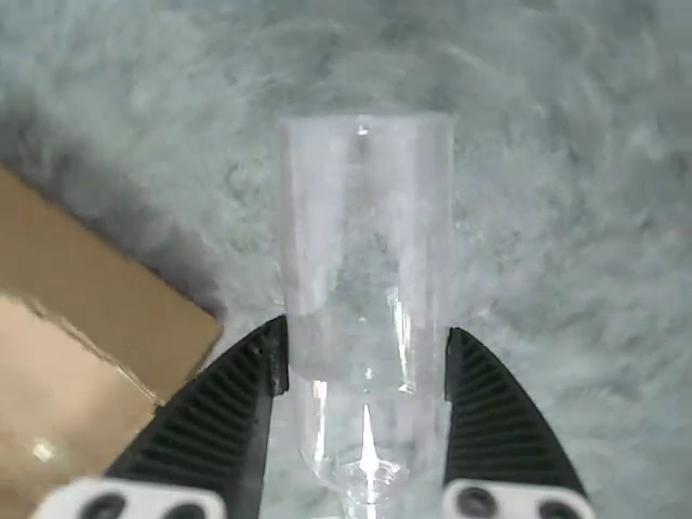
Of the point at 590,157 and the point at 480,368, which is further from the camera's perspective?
the point at 590,157

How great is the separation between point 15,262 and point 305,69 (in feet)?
0.369

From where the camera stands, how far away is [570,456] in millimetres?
194

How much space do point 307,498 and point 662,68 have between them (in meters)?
0.210

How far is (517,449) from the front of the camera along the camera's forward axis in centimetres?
8.9

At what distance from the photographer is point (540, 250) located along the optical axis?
0.169 meters

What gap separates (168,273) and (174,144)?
0.049m

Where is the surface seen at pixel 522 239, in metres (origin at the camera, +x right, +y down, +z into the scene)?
(0.057, -0.007, 0.168)

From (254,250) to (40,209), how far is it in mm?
79

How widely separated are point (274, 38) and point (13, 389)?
0.190 metres

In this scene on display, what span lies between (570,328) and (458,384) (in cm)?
8.8

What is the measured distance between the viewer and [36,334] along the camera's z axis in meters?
0.206

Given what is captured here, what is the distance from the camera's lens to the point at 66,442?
219 millimetres

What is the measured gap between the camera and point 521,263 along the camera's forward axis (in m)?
0.171

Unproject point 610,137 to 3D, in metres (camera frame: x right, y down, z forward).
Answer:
(0.081, -0.039, 0.155)

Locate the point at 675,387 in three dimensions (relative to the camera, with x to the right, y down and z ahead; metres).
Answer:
(0.118, 0.047, 0.180)

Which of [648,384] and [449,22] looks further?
[648,384]

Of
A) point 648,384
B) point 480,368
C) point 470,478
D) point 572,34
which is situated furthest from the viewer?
point 648,384

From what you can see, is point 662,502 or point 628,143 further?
point 662,502

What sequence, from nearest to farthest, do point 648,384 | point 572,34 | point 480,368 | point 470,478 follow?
1. point 470,478
2. point 480,368
3. point 572,34
4. point 648,384

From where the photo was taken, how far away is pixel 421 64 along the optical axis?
0.507ft

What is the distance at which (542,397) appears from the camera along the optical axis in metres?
0.187

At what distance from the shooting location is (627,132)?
154 millimetres
